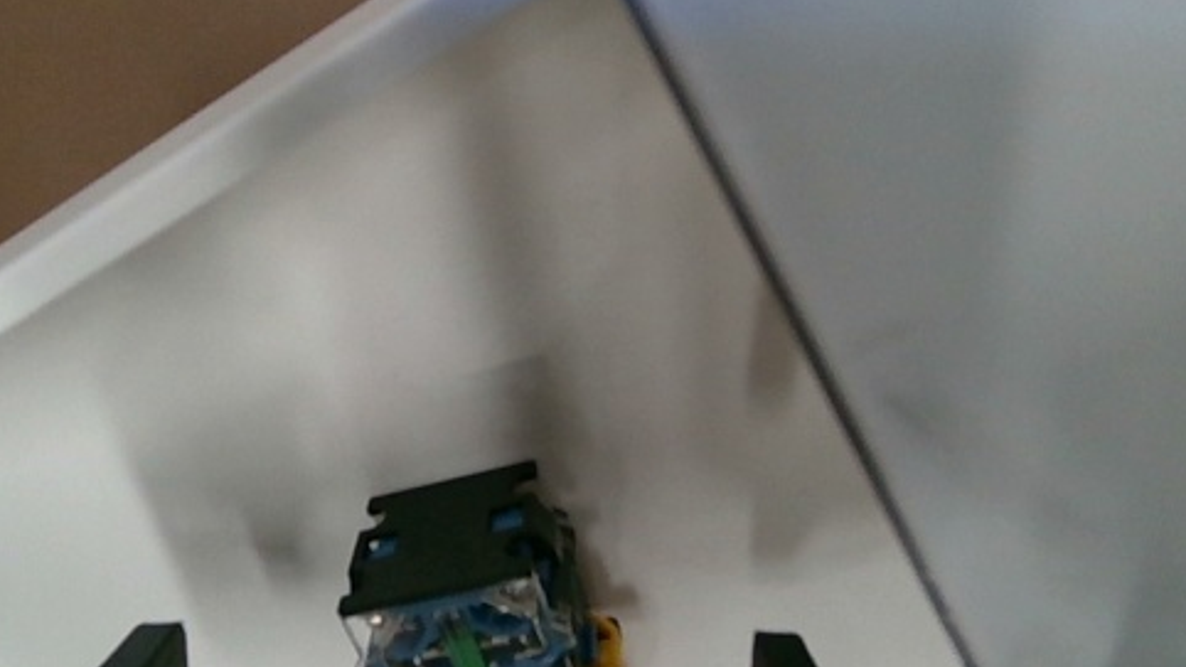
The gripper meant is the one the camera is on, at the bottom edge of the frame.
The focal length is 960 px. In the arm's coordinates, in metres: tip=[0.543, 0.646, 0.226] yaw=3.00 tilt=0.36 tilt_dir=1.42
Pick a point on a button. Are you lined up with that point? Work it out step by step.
Button: pixel (483, 658)
Going straight down, the gripper lands at: (475, 650)
Gap right in the image ≈ 0.002 m
Gap up in the image ≈ 0.006 m
Image right, in the arm's axes = (cos(yaw), sin(yaw)) = (cos(3.00), sin(3.00)) = (-0.990, 0.141)
Image up, in the arm's axes = (-sin(yaw), cos(yaw)) = (-0.141, -0.990)
Move = gap right · image right + gap up · image up = 0.002 · (-0.990, 0.141) + 0.006 · (-0.141, -0.990) = (-0.003, -0.006) m
Goal = tip + move = (0.543, 0.646) + (-0.003, -0.006) = (0.540, 0.640) m
Distance to move = √((-0.003)² + (-0.006)²) = 0.007 m
Lined up (within 0.02 m)? 0.007 < 0.02, so yes
